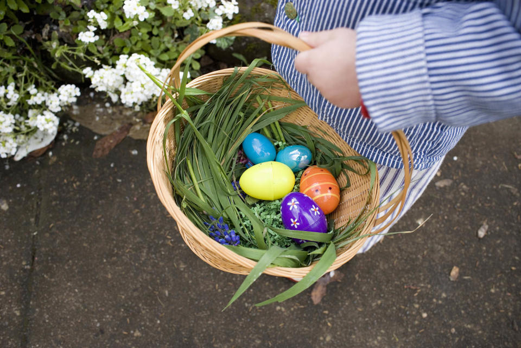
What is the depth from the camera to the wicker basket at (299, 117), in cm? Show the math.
Edge pixels: (182, 51), (379, 232)
True size across the view ≈ 27.2 cm
Apparent size = √((379 − 182)² + (232 − 51)²) = 268 px
Focal length ≈ 650 px
Depth = focal length × true size / apparent size = 650 × 27.2 / 268 = 66.0 cm
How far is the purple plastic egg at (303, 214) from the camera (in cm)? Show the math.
Edge pixels: (281, 215), (325, 215)
True size across the view ≈ 4.8 cm
Apparent size = 325 − 281 = 44 px
Depth = focal length × true size / apparent size = 650 × 4.8 / 44 = 70.9 cm
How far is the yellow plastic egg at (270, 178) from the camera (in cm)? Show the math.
Edge pixels: (239, 181), (295, 181)
True size across the view ≈ 6.3 cm
Apparent size = 295 − 239 = 56 px
Depth = focal length × true size / apparent size = 650 × 6.3 / 56 = 73.1 cm
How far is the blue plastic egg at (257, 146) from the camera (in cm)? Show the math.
Edge pixels: (242, 148), (275, 148)
True size across the view ≈ 3.8 cm
Apparent size = 275 − 242 = 33 px
Depth = focal length × true size / apparent size = 650 × 3.8 / 33 = 74.8 cm
